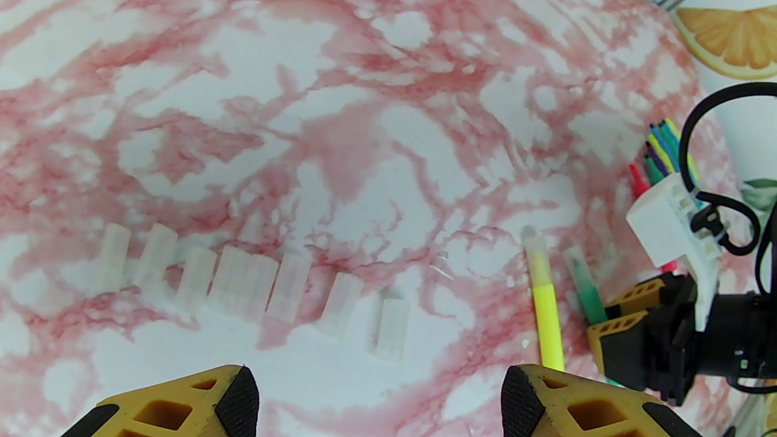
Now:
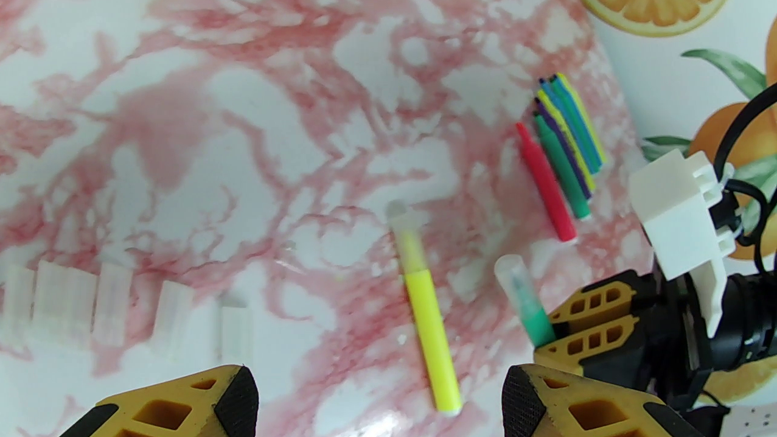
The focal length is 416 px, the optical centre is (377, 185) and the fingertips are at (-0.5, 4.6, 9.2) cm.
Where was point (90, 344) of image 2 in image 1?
[261, 320]
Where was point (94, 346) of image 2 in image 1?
[264, 322]
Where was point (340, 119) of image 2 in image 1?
[486, 154]
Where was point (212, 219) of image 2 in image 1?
[381, 227]
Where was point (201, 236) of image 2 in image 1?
[371, 240]
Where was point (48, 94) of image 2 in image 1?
[235, 111]
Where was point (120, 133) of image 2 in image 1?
[304, 151]
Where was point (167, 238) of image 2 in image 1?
[342, 240]
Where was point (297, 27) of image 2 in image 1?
[449, 73]
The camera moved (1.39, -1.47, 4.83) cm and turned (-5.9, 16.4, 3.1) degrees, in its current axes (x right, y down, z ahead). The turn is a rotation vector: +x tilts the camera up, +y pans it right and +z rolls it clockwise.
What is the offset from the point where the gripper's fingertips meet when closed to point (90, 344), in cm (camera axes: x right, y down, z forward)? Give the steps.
Match in image 1: (261, 320)
Lens distortion: too large to triangulate
Estimated depth ≈ 13.9 cm
Right of the camera ≈ -12.9 cm
Down from the camera ≈ 7.1 cm
Offset = (right, down, depth) - fingertips = (-12.9, 7.1, 13.9) - (-0.5, 4.6, 9.2) = (-12.4, 2.5, 4.7) cm
Would the fingertips close on that exact spot? no
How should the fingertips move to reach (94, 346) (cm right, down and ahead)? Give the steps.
Match in image 1: (264, 322)
Lens distortion: too large to triangulate
Estimated depth ≈ 14.0 cm
Right of the camera ≈ -12.8 cm
Down from the camera ≈ 7.2 cm
Offset = (right, down, depth) - fingertips = (-12.8, 7.2, 14.0) - (-0.5, 4.6, 9.2) = (-12.3, 2.6, 4.8) cm
Would the fingertips close on that exact spot? no
